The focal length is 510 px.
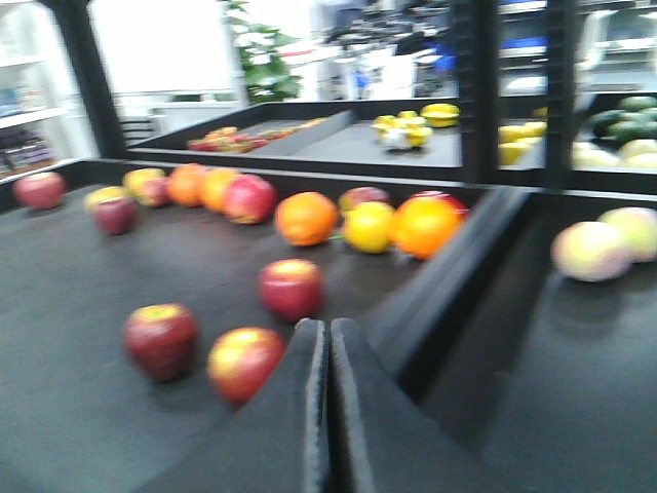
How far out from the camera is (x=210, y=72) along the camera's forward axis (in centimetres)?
214.2

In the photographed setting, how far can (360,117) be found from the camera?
1.873m

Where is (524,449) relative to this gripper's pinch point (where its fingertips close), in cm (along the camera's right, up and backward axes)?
(16.5, -15.0, -30.5)

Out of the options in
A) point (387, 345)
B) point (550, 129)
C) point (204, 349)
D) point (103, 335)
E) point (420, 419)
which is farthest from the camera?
point (550, 129)

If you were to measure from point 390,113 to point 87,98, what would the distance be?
0.965m

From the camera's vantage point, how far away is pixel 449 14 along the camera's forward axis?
2.556ft

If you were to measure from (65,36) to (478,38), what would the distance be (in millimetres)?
1077

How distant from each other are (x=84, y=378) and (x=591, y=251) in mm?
635

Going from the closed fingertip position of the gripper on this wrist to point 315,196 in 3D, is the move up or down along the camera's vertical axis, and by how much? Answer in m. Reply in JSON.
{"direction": "up", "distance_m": 0.092}

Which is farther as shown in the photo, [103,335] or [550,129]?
[550,129]

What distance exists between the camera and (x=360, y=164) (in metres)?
1.094

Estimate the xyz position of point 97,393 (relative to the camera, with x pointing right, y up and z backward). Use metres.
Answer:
(-0.252, -0.179, -0.569)

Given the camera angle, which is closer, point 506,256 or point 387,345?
point 387,345

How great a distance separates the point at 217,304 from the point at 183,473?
68.7cm

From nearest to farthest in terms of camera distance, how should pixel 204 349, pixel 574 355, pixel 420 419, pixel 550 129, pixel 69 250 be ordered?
pixel 420 419
pixel 574 355
pixel 204 349
pixel 550 129
pixel 69 250

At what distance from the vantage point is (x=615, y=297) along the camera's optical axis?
63.0cm

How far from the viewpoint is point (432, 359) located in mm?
498

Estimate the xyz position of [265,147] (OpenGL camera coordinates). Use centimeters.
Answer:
(-17.2, 24.5, -145.9)

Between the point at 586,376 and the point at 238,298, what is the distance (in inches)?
17.78

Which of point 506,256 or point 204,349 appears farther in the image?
point 506,256

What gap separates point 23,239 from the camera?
108.1 cm

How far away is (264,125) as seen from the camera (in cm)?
201.2

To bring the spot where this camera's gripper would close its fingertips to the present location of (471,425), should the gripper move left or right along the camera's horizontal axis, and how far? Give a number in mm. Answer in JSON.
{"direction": "right", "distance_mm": 131}

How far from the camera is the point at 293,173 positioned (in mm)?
1085

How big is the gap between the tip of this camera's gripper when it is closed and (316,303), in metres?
0.531

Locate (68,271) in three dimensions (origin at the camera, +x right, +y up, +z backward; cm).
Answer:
(-44.8, -6.8, -89.7)

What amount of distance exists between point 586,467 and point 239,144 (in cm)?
139.9
